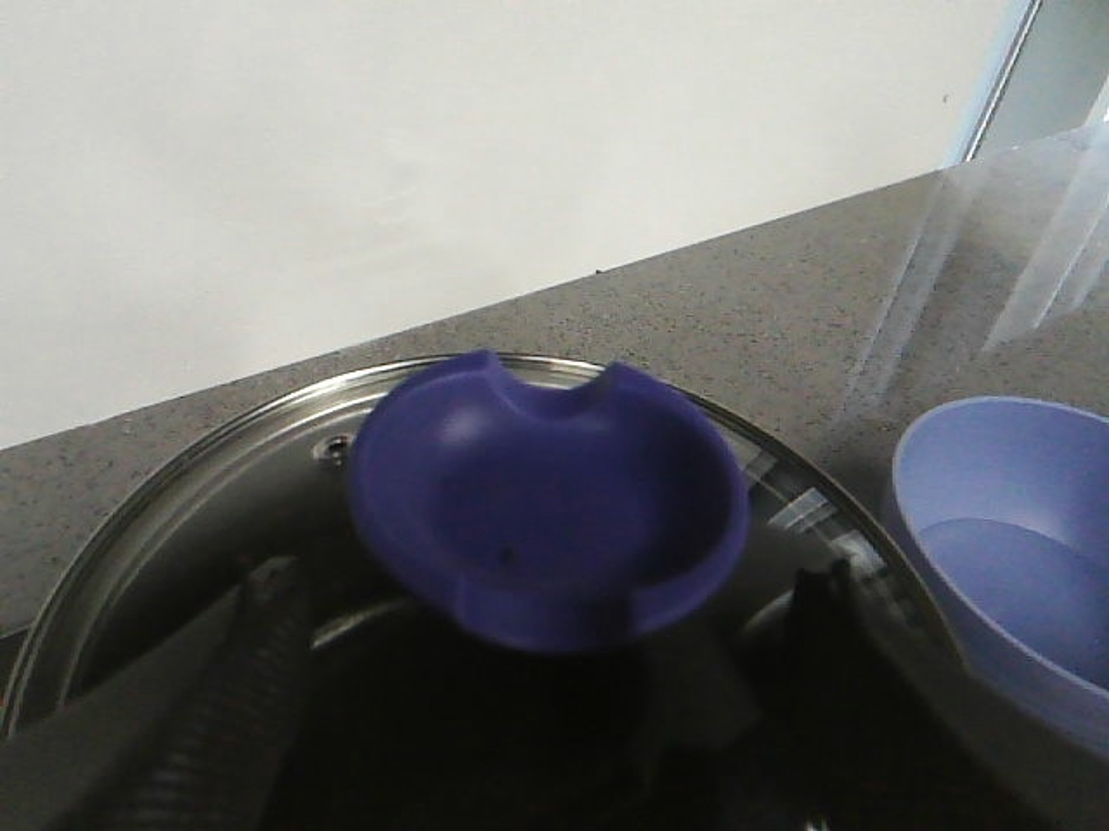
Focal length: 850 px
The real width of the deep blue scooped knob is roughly 59 millimeters.
